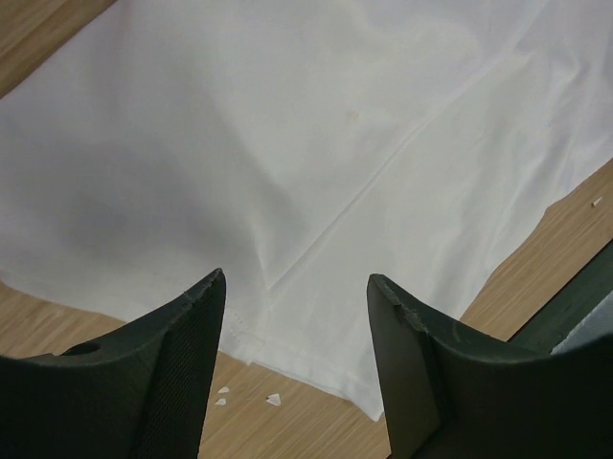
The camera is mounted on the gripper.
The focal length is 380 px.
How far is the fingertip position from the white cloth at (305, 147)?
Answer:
Estimated at 6.5 cm.
